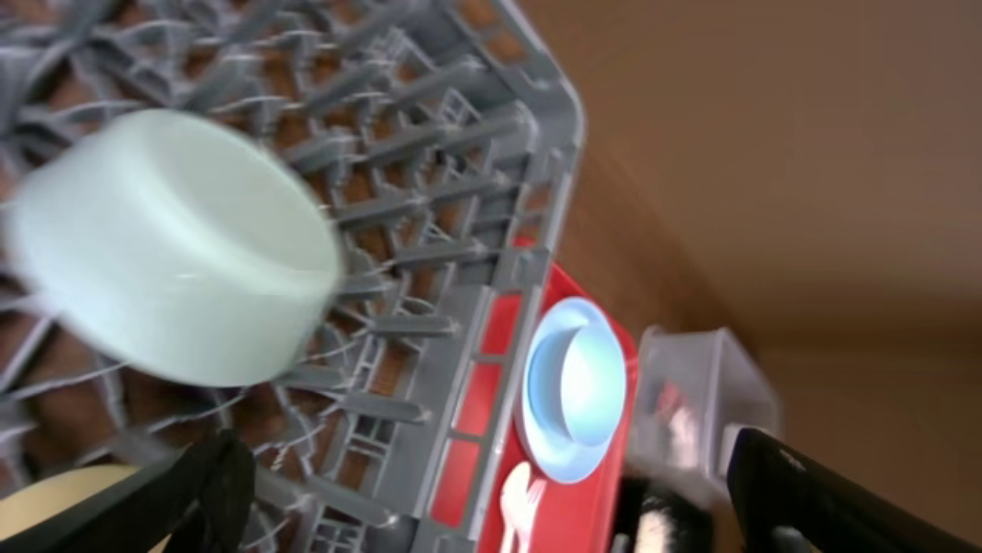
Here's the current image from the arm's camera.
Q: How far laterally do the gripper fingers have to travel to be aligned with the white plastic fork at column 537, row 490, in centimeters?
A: right by 4.3 cm
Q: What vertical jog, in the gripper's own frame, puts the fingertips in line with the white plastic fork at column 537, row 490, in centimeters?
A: down by 31.0 cm
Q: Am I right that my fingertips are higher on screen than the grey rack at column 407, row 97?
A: no
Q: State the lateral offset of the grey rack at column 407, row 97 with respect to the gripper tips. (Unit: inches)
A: left by 2.3 in
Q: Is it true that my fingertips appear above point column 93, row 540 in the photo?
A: yes
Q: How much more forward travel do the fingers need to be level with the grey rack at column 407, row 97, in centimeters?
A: 29.9 cm
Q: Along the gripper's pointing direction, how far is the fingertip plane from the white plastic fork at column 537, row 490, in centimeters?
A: 25.8 cm
